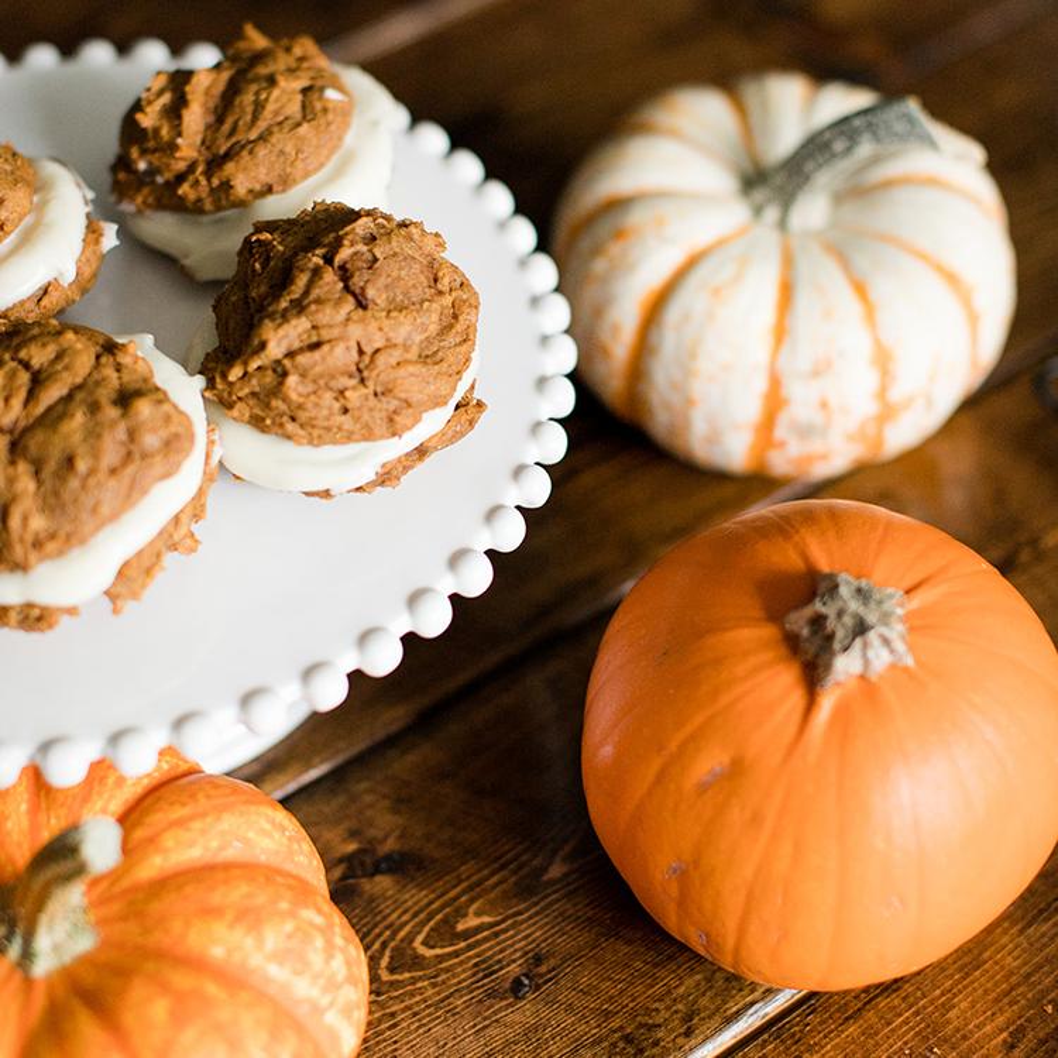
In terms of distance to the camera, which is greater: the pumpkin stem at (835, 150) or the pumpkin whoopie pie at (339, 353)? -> pumpkin stem
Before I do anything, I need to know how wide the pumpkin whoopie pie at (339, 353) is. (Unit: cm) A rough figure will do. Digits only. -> 6
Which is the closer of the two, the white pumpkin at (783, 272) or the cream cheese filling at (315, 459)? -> cream cheese filling
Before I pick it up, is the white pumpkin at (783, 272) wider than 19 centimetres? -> nope
